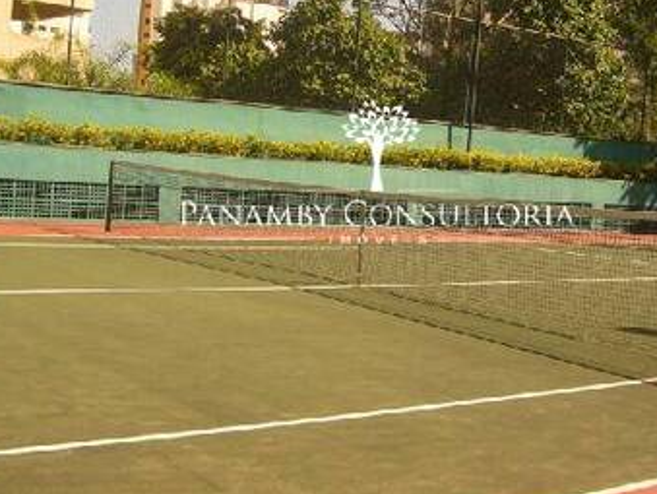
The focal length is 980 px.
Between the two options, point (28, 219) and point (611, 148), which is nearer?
point (28, 219)

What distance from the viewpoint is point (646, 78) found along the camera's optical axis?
36.9m

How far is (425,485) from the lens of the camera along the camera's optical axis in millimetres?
5586

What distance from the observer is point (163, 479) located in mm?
5453

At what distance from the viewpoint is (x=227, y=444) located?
615 centimetres

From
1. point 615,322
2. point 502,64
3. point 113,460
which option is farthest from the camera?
point 502,64

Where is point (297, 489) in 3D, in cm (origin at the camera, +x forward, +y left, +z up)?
(540, 16, -130)

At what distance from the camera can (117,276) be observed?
13.0 meters

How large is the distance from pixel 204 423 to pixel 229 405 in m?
0.49

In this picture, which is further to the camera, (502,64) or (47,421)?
(502,64)

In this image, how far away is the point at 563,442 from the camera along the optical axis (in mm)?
6634

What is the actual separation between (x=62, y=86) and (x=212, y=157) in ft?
11.4

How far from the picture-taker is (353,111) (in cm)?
2540

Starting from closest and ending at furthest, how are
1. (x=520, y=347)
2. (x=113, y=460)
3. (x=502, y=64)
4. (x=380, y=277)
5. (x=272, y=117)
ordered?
(x=113, y=460), (x=520, y=347), (x=380, y=277), (x=272, y=117), (x=502, y=64)

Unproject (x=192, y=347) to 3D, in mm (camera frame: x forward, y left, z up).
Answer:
(8941, 1212, -895)

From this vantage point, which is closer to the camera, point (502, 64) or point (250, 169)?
point (250, 169)

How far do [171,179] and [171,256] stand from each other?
18.3 ft

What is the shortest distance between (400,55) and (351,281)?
44.9 feet

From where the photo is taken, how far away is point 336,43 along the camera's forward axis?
84.3ft

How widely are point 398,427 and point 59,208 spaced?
14.4 m

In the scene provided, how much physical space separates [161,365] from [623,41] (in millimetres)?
38589

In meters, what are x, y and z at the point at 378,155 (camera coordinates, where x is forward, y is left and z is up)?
(25.08, -1.30, 2.35)

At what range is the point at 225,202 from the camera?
2179cm
